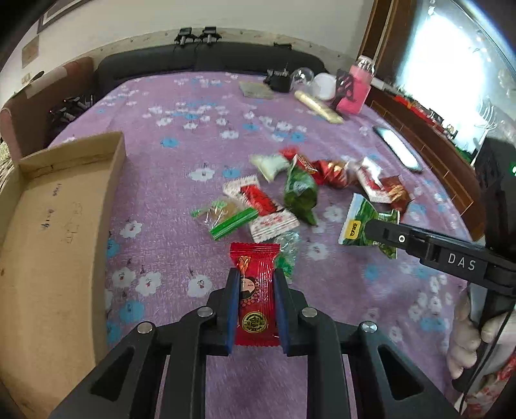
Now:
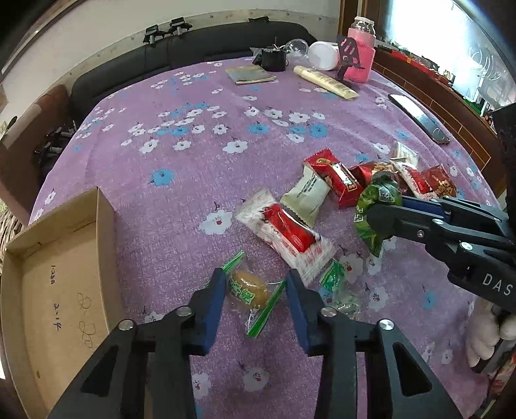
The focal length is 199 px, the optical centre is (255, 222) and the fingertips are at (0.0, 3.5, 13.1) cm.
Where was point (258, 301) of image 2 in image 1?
[228, 208]
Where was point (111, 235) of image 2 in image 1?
[119, 170]
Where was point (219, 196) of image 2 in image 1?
[208, 160]
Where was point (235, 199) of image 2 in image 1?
[219, 164]
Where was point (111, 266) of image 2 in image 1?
[113, 188]
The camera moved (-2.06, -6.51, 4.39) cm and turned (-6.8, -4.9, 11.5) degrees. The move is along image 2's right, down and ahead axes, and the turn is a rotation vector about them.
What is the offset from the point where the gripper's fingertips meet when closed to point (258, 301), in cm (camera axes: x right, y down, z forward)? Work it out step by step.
Match in image 1: (228, 208)
Lens distortion: small
Corrected for the turn = (228, 208) rotated by (6.8, 4.9, -11.5) degrees = (240, 188)
Disparity in y = 188 − 301 = -113 px
Pixels from centre = 188 − 222 = -34 px
Depth = (focal length × move down − pixels from centre × move ahead) ÷ disparity = (199 × (-6.51) − (-34) × 4.39) ÷ (-113) = (-1295.49 − (-149.26)) ÷ (-113) = -1146.23 ÷ (-113) = 10.1 cm
Right of the camera ≈ 0.2 cm
Down from the camera ≈ 4.3 cm
Offset = (right, down, depth) − fingertips = (0.2, 4.3, 10.1) − (0.0, 3.5, 13.1) = (0.2, 0.8, -3.0) cm
If I closed now, would that point be between the fingertips? maybe
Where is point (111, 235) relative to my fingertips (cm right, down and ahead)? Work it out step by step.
Match in image 1: (119, 170)
Lens distortion: too large to triangulate
Estimated depth ≈ 14.0 cm
Right of the camera ≈ -12.6 cm
Down from the camera ≈ 1.2 cm
Offset = (right, down, depth) − fingertips = (-12.6, 1.2, 14.0) − (0.0, 3.5, 13.1) = (-12.6, -2.3, 0.9) cm
If I closed now, would that point be between the fingertips? no
